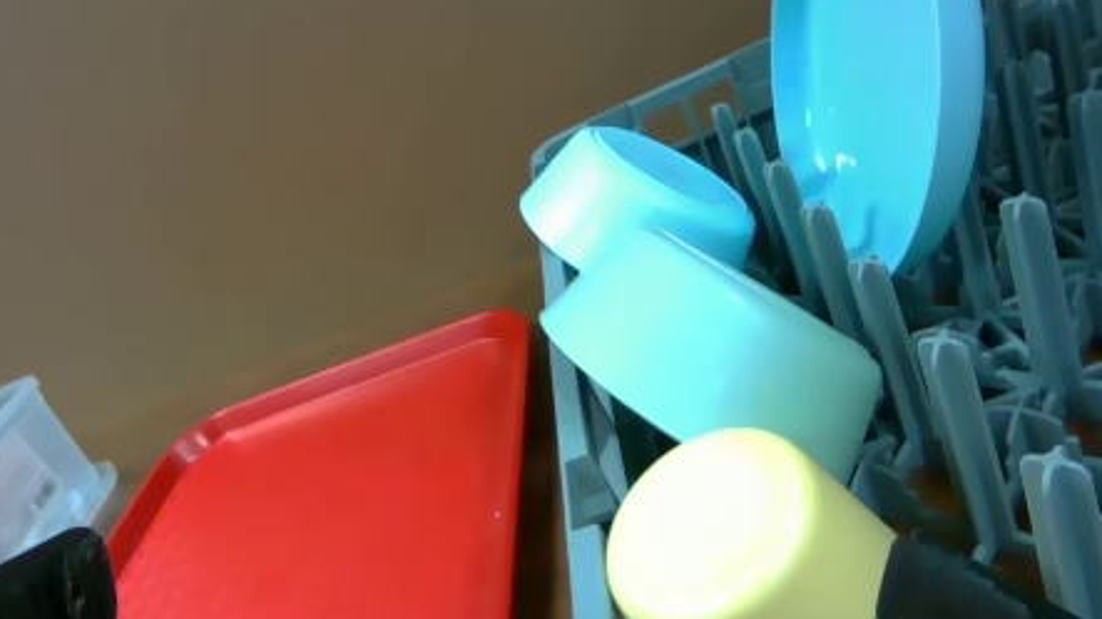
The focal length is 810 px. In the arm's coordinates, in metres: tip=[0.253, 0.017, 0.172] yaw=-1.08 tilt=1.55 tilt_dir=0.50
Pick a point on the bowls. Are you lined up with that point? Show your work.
Bowls: pixel (707, 326)
Spot straight below the gripper: below the picture
Gap right in the picture ≈ 0.036 m
Gap up in the picture ≈ 0.134 m
Picture right, in the arm's axes = (cos(yaw), sin(yaw)) = (cos(-1.08), sin(-1.08)) = (0.471, -0.882)
Picture up, in the arm's axes = (-sin(yaw), cos(yaw)) = (0.882, 0.471)
Move = gap right * picture right + gap up * picture up = 0.036 * (0.471, -0.882) + 0.134 * (0.882, 0.471) = (0.135, 0.031) m
New position = tip + move = (0.253, 0.017) + (0.135, 0.031) = (0.388, 0.048) m
Length of the move = sqrt(0.135^2 + 0.031^2) = 0.139 m
Lined up (within 0.02 m)? 0.139 >= 0.02, so no
